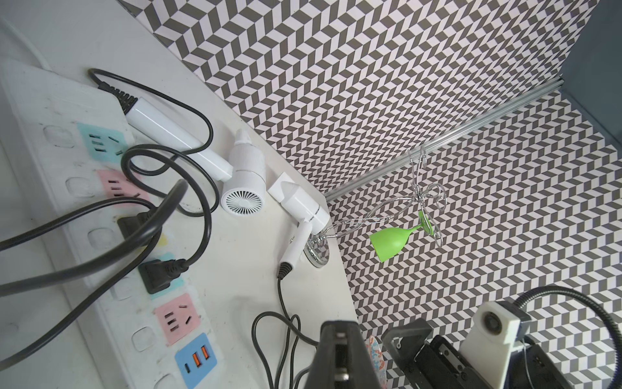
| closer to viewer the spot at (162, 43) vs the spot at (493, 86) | the spot at (162, 43) |
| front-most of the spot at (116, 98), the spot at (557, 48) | the spot at (116, 98) |
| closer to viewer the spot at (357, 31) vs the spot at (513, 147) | the spot at (357, 31) |
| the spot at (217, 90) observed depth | 486 mm |
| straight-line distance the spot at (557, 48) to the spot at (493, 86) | 196 mm |
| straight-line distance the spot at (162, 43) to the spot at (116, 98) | 234 mm |
